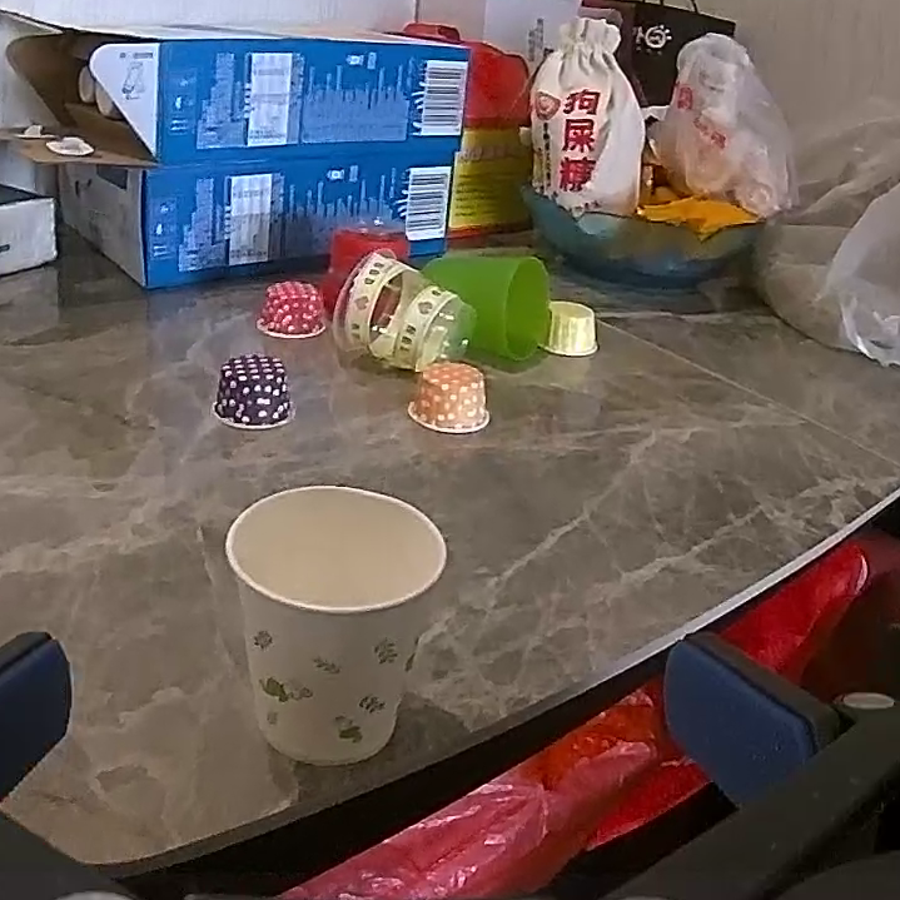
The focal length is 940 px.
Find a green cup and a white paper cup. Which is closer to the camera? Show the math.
Green cup: pixel (501, 289), depth ≈ 61.9 cm
White paper cup: pixel (334, 566), depth ≈ 32.0 cm
Depths: 32.0 < 61.9
Answer: white paper cup
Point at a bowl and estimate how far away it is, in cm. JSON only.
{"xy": [626, 249], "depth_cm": 79.3}
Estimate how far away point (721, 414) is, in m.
0.598
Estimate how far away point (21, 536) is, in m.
0.423
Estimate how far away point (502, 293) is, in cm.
61.9
